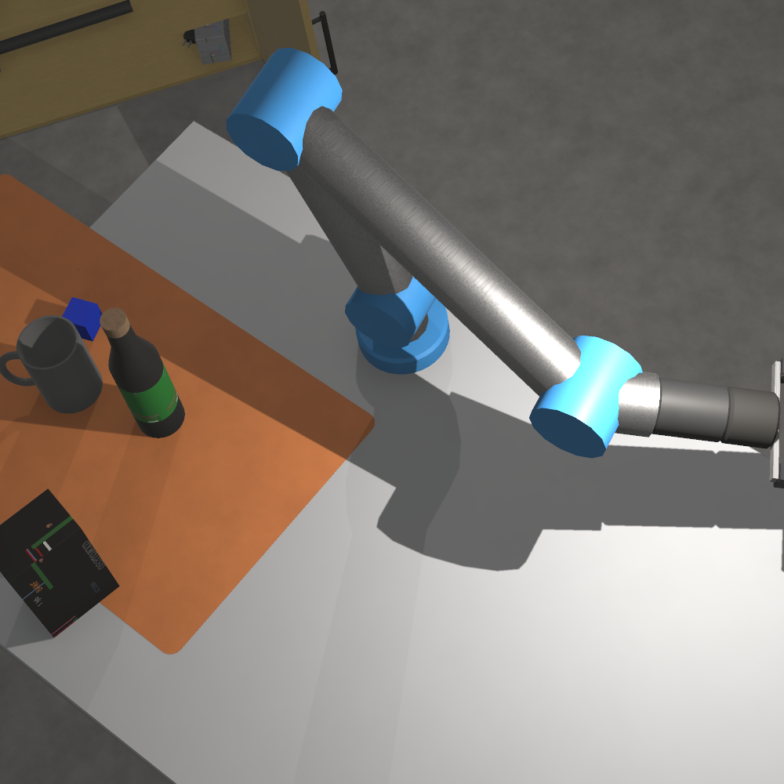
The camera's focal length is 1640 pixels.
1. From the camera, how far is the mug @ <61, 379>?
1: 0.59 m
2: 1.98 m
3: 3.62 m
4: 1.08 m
2
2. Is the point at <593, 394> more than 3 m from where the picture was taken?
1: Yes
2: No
2
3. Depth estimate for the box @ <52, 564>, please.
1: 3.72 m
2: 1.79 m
2
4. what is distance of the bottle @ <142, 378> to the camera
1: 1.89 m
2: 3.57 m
1
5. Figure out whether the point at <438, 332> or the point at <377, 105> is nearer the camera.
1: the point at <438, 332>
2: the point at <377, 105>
1
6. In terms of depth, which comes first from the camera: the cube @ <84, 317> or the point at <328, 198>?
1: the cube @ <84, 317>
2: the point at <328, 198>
2
